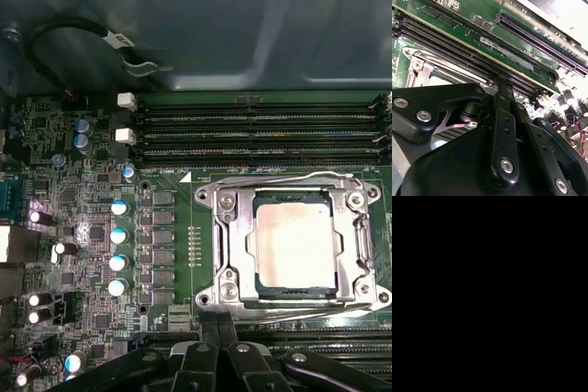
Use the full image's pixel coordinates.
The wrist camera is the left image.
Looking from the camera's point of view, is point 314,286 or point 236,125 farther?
point 236,125

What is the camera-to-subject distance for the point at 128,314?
168 millimetres

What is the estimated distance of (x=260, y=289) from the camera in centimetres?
16.5

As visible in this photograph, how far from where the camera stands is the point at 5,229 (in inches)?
5.82

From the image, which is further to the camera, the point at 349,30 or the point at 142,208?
the point at 142,208

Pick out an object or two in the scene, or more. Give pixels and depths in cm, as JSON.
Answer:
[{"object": "cpu", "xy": [295, 245], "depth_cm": 16.6}, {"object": "capacitors", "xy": [118, 236], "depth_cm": 16.7}]

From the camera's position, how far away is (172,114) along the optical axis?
0.185 metres

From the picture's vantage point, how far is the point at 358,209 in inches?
6.78

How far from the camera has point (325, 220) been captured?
169 mm

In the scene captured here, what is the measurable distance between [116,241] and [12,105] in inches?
4.15

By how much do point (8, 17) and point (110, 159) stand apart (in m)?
0.079

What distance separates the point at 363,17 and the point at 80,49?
12.8 cm

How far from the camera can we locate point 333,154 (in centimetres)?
18.2

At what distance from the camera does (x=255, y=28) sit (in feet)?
0.482

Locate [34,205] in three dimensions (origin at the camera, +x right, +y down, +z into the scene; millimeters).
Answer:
(-90, 5, 179)

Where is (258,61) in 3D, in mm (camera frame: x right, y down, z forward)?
(33, -71, 171)

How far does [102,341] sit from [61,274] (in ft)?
0.135

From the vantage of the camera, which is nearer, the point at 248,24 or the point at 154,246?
the point at 248,24
